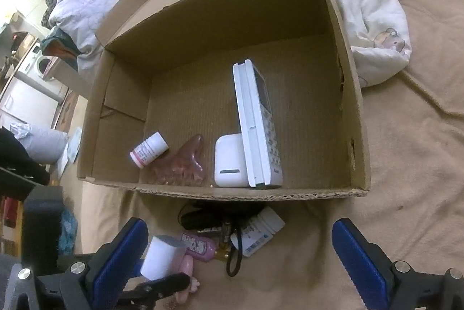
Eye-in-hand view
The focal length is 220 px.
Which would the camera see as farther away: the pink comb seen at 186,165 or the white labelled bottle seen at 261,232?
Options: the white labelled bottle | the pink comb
the pink comb
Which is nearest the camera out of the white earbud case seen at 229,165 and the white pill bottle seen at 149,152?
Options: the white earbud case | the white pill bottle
the white earbud case
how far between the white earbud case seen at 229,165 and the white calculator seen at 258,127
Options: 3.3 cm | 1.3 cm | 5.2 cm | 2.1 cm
5.2 cm
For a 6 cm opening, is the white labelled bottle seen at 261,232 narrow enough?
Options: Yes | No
Yes
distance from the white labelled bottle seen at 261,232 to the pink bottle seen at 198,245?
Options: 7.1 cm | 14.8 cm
7.1 cm
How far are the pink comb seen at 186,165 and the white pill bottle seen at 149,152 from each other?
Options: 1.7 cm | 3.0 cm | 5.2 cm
5.2 cm
